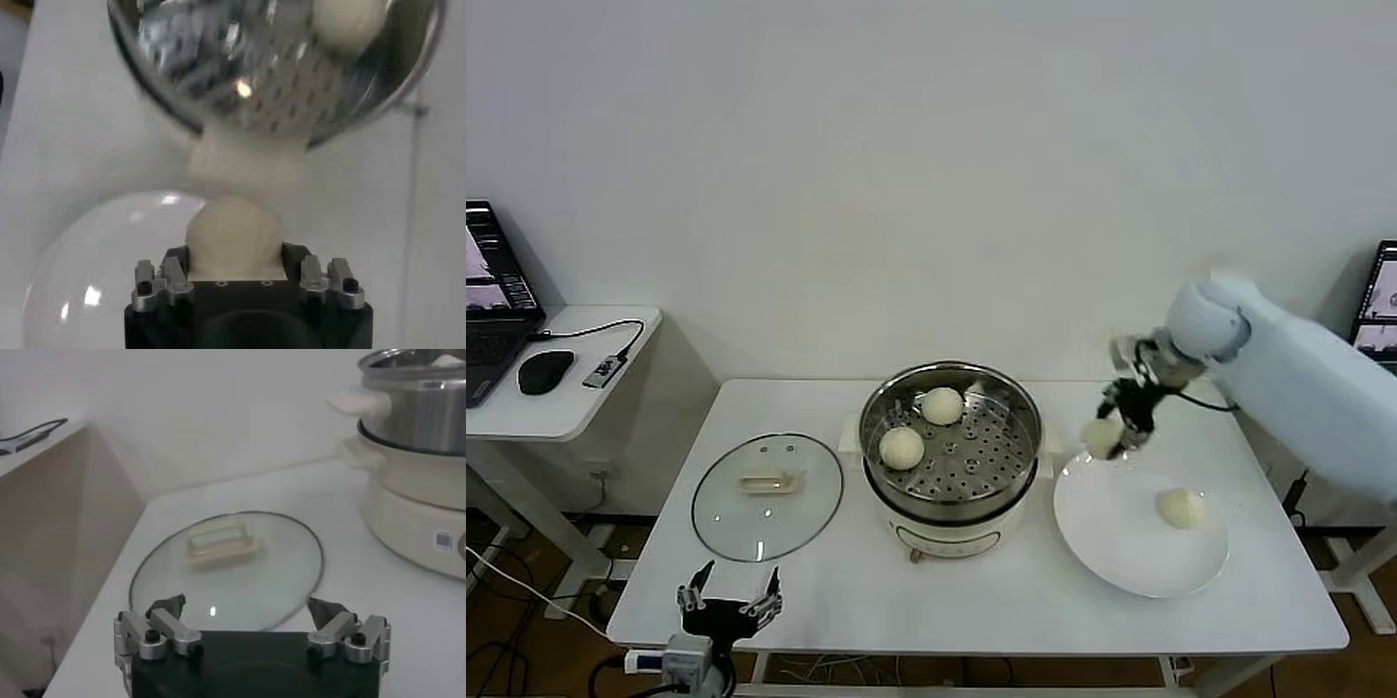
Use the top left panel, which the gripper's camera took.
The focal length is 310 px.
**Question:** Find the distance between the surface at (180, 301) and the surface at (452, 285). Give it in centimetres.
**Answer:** 41.8 centimetres.

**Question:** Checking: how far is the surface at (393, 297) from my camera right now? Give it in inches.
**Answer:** 18.7 inches.

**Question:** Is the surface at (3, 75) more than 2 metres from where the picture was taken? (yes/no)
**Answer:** No.

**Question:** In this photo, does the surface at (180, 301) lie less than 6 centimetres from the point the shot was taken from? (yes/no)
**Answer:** No.

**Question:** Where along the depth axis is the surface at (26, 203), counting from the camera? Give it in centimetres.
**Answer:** 38.5 centimetres.

